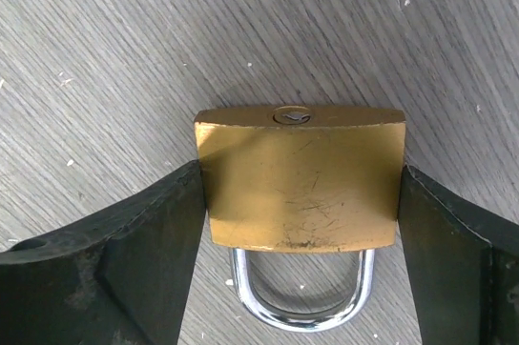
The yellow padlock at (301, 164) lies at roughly 13.0 centimetres from the camera.
